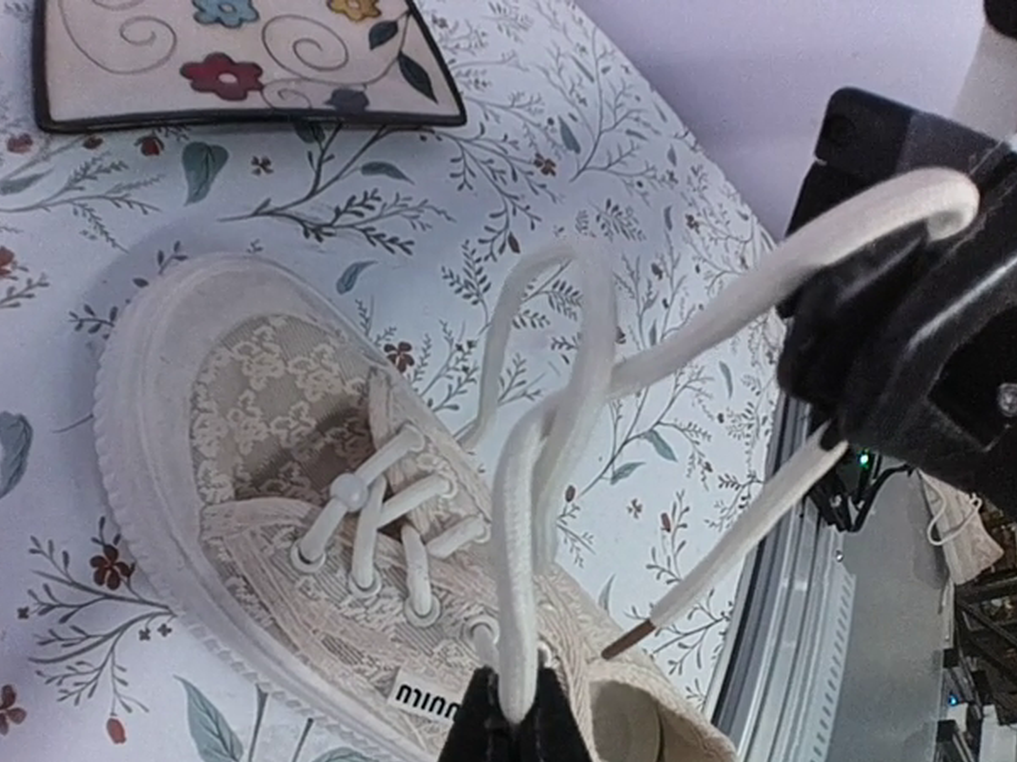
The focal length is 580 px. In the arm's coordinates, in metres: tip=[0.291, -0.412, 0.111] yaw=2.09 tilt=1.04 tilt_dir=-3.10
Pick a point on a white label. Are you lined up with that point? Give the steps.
White label: pixel (413, 695)
Going straight down, the gripper lands at: (396, 675)
Error right in the image ≈ 0.004 m
Error up in the image ≈ -0.005 m
Image right, in the arm's axes = (cos(yaw), sin(yaw)) = (cos(2.09), sin(2.09)) = (-0.496, 0.868)
Image up, in the arm's axes = (-sin(yaw), cos(yaw)) = (-0.868, -0.496)
Move = error right · image right + error up · image up = 0.004 · (-0.496, 0.868) + (-0.005) · (-0.868, -0.496) = (0.002, 0.006) m
Goal = tip + move = (0.291, -0.412) + (0.002, 0.006) = (0.293, -0.406) m
Length of the move = √(0.002² + 0.006²) = 0.006 m
Lined up (within 0.02 m)? 0.006 < 0.02, so yes
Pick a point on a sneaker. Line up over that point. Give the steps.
Sneaker: pixel (298, 503)
Going straight down, the gripper lands at: (396, 675)
Error right in the image ≈ -0.026 m
Error up in the image ≈ 0.040 m
Image right, in the arm's axes = (cos(yaw), sin(yaw)) = (cos(2.09), sin(2.09)) = (-0.496, 0.868)
Image up, in the arm's axes = (-sin(yaw), cos(yaw)) = (-0.868, -0.496)
Move = error right · image right + error up · image up = -0.026 · (-0.496, 0.868) + 0.040 · (-0.868, -0.496) = (-0.022, -0.042) m
Goal = tip + move = (0.291, -0.412) + (-0.022, -0.042) = (0.269, -0.454) m
Length of the move = √((-0.022)² + (-0.042)²) = 0.047 m
Lined up to begin with (within 0.02 m)? 0.047 ≥ 0.02, so no
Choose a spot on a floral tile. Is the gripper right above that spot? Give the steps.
Floral tile: pixel (136, 63)
Going straight down, the gripper lands at: (396, 675)
Error right in the image ≈ -0.127 m
Error up in the image ≈ 0.209 m
Image right, in the arm's axes = (cos(yaw), sin(yaw)) = (cos(2.09), sin(2.09)) = (-0.496, 0.868)
Image up, in the arm's axes = (-sin(yaw), cos(yaw)) = (-0.868, -0.496)
Move = error right · image right + error up · image up = -0.127 · (-0.496, 0.868) + 0.209 · (-0.868, -0.496) = (-0.118, -0.214) m
Goal = tip + move = (0.291, -0.412) + (-0.118, -0.214) = (0.173, -0.626) m
Length of the move = √((-0.118)² + (-0.214)²) = 0.244 m
Lined up (within 0.02 m)? 0.244 ≥ 0.02, so no
